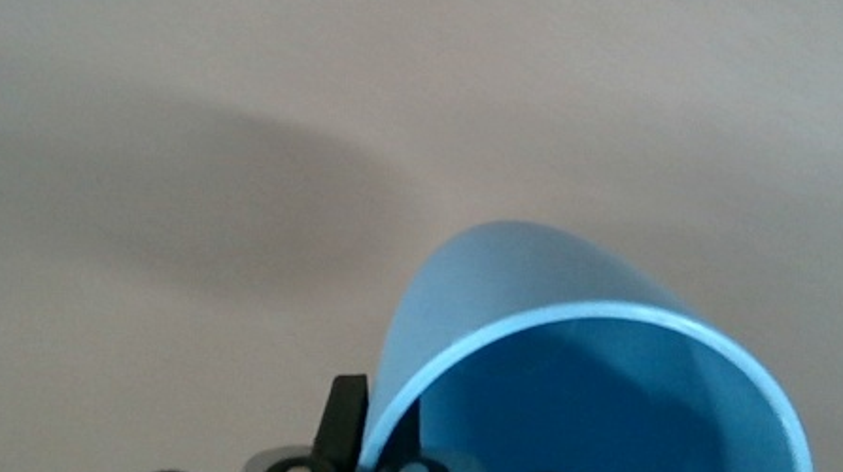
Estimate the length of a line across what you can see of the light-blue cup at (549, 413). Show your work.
True size ≈ 7.2 cm
Edges: (369, 416), (794, 410)
Size in pixels = sqrt((794 - 369)^2 + (416 - 410)^2) = 425 px
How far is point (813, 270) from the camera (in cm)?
31.9
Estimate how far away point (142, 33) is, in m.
0.28
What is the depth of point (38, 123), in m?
0.29
